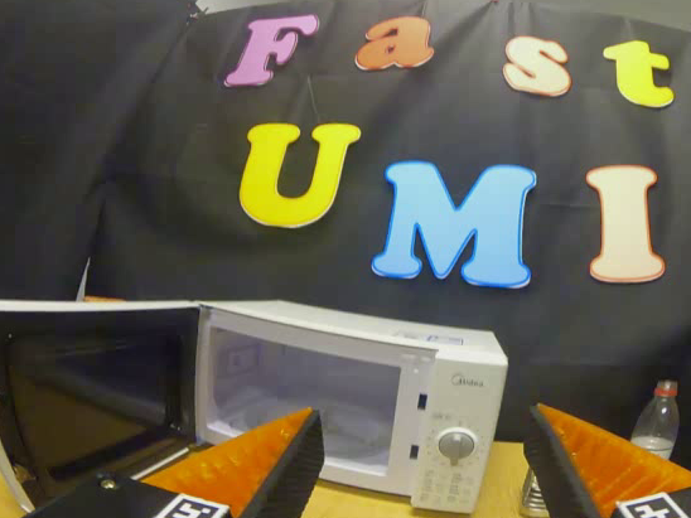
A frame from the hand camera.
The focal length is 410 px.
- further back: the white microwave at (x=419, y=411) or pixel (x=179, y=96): Pixel (x=179, y=96)
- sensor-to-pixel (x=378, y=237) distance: 88.1 cm
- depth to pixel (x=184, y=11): 116.6 cm
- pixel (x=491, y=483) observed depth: 45.9 cm
